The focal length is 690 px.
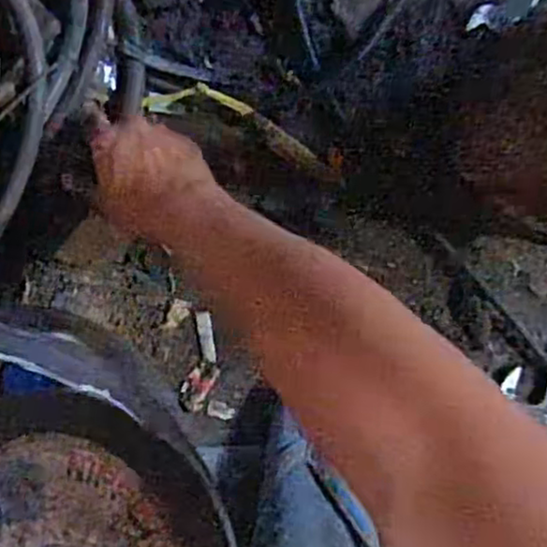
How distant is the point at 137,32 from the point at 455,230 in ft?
1.077

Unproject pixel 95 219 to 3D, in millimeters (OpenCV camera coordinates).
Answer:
(-150, -46, 561)

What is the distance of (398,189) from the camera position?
24.67 inches

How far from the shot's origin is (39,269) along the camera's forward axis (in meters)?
0.554

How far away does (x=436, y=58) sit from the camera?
24.83 inches

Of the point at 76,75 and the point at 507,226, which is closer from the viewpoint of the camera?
the point at 76,75

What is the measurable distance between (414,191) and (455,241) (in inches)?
2.28

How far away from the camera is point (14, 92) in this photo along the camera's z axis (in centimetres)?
49.0

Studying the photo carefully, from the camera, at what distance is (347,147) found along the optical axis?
0.615 m

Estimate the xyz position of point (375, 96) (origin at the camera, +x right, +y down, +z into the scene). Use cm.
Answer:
(8.9, -15.9, 62.1)

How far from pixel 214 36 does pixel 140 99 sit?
0.310 ft

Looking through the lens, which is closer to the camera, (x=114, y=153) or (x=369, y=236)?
(x=114, y=153)

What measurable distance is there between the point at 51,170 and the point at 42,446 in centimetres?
26.3

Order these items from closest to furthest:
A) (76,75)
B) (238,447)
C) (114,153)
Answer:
1. (114,153)
2. (76,75)
3. (238,447)

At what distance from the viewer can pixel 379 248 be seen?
62.4 centimetres

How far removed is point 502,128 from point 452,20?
10.9 centimetres

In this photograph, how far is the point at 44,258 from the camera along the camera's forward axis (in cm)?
55.4

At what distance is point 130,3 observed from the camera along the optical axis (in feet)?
1.824

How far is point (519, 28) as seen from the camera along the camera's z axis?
0.642m

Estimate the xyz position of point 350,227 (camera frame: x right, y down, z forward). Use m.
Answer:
(0.067, -0.042, 0.618)

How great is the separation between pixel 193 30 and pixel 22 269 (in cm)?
25.2

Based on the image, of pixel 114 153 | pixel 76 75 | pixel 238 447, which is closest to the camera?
pixel 114 153
